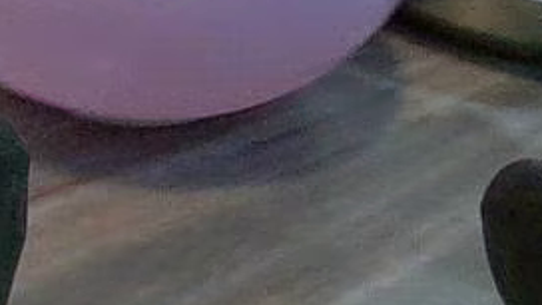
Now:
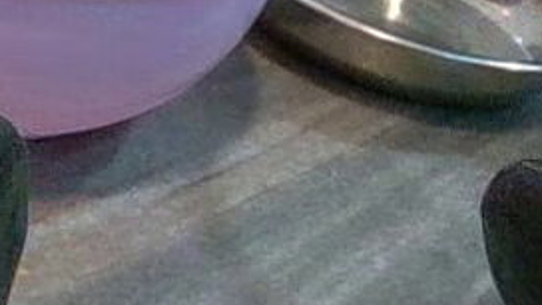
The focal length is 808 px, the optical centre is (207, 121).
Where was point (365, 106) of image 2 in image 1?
[459, 67]
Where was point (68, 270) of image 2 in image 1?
[137, 220]
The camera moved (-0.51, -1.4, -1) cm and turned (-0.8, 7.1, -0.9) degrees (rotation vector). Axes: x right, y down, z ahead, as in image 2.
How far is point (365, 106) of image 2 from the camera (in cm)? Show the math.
Match in image 1: (459, 67)
Lens distortion: small
Corrected for the turn = (459, 67) rotated by (0.8, -7.1, 0.9) degrees = (354, 61)
Disparity in y = 61 - 106 = -45 px
Pixels from centre = 61 - 121 = -60 px
Depth = (focal length × move down - pixels from centre × move ahead) / disparity = (808 × (-1.4) - (-60) × (-1)) / (-45) = (-1131.2 - 60) / (-45) = -1191.2 / (-45) = 26.5 cm
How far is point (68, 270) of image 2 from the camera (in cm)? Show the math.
Match in image 1: (137, 220)
Lens distortion: small
Corrected for the turn = (137, 220) rotated by (0.8, -7.1, 0.9) degrees = (33, 208)
Disparity in y = 208 - 270 = -62 px
Pixels from centre = 208 - 121 = 87 px
Depth = (focal length × move down - pixels from centre × move ahead) / disparity = (808 × (-1.4) - 87 × (-1)) / (-62) = (-1131.2 - (-87)) / (-62) = -1044.2 / (-62) = 16.8 cm
